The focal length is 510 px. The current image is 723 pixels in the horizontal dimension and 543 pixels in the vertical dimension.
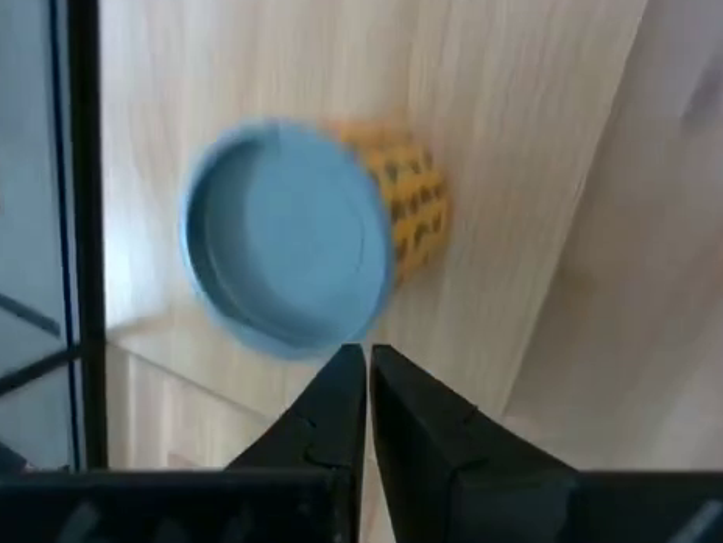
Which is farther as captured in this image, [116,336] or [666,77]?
[116,336]

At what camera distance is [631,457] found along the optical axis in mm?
214

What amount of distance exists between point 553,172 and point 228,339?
0.499ft

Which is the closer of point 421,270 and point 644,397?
point 421,270

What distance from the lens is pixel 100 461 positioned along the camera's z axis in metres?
0.38

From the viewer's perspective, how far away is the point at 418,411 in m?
0.07

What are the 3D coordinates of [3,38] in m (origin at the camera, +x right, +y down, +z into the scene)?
(-0.992, -0.648, 1.317)

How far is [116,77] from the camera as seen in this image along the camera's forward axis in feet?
0.69

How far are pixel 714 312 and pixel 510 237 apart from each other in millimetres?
85

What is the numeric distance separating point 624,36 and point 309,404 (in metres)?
0.13

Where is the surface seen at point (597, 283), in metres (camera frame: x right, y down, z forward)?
(0.090, 0.005, 0.201)

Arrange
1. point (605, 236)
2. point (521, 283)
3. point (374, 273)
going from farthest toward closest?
point (605, 236), point (521, 283), point (374, 273)

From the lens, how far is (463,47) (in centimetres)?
15.6

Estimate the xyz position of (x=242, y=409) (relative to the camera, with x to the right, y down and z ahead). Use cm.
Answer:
(-5.8, 6.7, 23.9)

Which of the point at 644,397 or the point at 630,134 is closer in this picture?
the point at 630,134

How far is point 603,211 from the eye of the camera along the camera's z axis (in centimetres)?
19.3

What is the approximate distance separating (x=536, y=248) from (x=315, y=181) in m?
0.07

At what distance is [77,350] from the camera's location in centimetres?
24.8

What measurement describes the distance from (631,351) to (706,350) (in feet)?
0.08

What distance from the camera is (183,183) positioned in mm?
214

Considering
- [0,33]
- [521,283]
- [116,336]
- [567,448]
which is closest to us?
[521,283]

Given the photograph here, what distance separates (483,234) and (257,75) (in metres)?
0.10

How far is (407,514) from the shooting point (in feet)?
0.25
